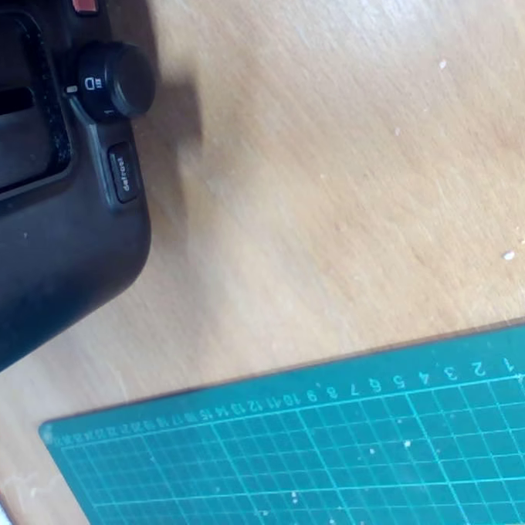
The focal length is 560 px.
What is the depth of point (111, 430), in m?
0.45
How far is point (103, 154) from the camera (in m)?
0.28
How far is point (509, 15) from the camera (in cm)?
22.9
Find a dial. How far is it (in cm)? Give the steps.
Location: (115, 80)
Endpoints: (77, 85), (154, 78)
Size in the image = √((154 − 77)² + (85 − 78)²) = 77 px
Real size ≈ 3.8 cm
Distance = focal length × real size ÷ size in the image = 560 × 3.8 ÷ 77 = 27.6 cm
